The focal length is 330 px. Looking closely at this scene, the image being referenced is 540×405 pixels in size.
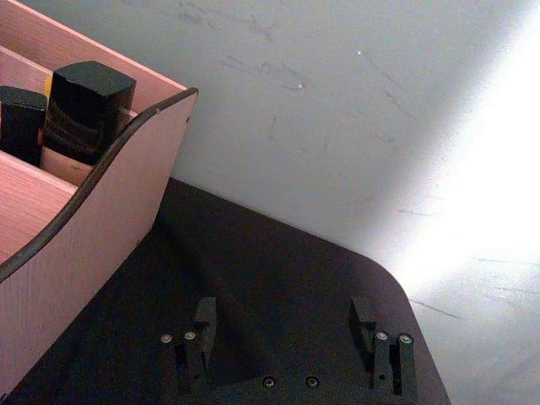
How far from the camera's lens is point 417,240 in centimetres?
41.9

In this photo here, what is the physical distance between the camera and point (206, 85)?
0.335 metres

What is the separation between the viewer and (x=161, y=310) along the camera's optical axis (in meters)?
0.243

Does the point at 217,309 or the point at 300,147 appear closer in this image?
the point at 217,309

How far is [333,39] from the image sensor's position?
0.306 m

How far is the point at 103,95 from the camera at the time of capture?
155 millimetres

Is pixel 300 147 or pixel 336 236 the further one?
pixel 336 236

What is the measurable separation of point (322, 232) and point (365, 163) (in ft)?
0.342

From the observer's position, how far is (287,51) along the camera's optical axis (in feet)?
1.030

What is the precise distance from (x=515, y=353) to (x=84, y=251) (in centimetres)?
63.5

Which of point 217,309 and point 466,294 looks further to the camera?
point 466,294

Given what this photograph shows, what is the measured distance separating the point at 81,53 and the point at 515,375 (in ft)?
2.434

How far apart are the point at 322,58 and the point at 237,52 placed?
3.22 inches

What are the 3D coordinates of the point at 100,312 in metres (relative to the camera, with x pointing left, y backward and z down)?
(0.113, -0.222, 0.074)

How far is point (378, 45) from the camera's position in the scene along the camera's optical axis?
0.307m

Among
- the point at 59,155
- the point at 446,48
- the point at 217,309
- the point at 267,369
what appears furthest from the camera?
the point at 446,48

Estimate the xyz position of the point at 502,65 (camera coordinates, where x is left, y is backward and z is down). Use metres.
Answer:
(-0.221, -0.311, -0.130)

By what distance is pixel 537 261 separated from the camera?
0.429 m

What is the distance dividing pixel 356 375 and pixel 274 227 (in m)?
0.177

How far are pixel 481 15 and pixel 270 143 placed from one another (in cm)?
22.4

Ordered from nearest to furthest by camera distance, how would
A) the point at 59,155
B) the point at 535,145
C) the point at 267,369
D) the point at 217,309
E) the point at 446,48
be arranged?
1. the point at 59,155
2. the point at 267,369
3. the point at 217,309
4. the point at 446,48
5. the point at 535,145

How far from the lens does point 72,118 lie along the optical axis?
0.521 ft

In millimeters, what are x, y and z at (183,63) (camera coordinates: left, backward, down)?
(83, -325, -137)
